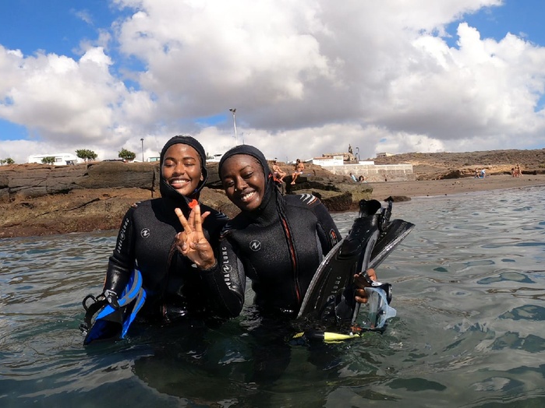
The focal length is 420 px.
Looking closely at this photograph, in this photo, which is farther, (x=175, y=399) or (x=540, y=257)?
(x=540, y=257)

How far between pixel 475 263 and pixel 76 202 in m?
13.9

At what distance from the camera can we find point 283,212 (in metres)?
3.19

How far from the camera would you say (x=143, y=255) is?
3.39 meters

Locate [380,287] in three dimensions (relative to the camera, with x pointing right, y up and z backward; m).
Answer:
(0.71, -0.55, -2.82)

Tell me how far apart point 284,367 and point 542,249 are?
16.9 feet

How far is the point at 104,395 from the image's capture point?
2413 millimetres

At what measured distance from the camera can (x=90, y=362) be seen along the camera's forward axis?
293 centimetres

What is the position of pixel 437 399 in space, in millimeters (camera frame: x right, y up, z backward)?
(852, -1011, -2228)

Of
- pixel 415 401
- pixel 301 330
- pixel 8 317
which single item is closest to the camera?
pixel 415 401

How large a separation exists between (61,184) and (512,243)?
15560mm

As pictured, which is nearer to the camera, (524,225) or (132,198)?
(524,225)

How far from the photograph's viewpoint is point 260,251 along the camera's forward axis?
310cm

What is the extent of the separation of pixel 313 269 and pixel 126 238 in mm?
1572

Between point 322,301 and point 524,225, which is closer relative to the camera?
point 322,301

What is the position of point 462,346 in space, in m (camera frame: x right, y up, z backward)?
(1.30, -0.97, -2.95)

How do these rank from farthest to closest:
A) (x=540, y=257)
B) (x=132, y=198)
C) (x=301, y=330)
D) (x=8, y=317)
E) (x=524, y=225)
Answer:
1. (x=132, y=198)
2. (x=524, y=225)
3. (x=540, y=257)
4. (x=8, y=317)
5. (x=301, y=330)

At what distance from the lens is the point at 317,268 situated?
3.13 m

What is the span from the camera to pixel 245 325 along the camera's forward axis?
363 centimetres

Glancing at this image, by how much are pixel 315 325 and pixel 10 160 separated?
47.1m

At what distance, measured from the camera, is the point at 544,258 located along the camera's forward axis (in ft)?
18.5

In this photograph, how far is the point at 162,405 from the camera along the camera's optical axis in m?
2.29

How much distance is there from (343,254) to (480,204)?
1390 cm
